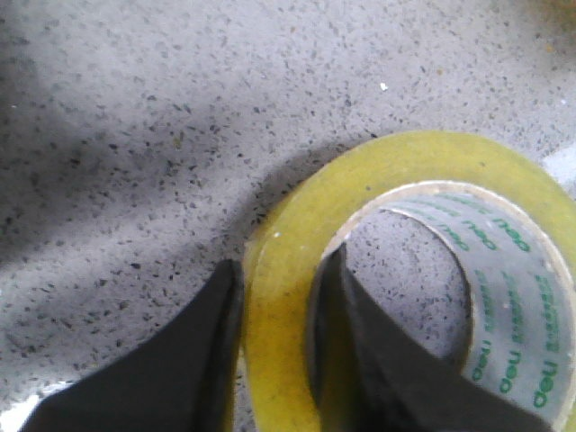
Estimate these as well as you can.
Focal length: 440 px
distance from camera to the point at (197,48)?
Roughly 16.4 cm.
What's the z-distance of the point at (462,22) from the camera?
That's 19.4 cm.
Compute the depth of the point at (75,15) in camera coordinates.
Roughly 15.5 cm.
Would you say the point at (6,111) sits under 7 cm away from the camera?
nope
Which sits closer to the camera, the point at (82,126) or the point at (453,185), in this frame?
The point at (453,185) is nearer.
What's the 3D distance the point at (75,15) to the point at (6,111)?
About 4.0 cm apart.
Camera-to-point at (331,409) range?
It's 9.4 cm away.
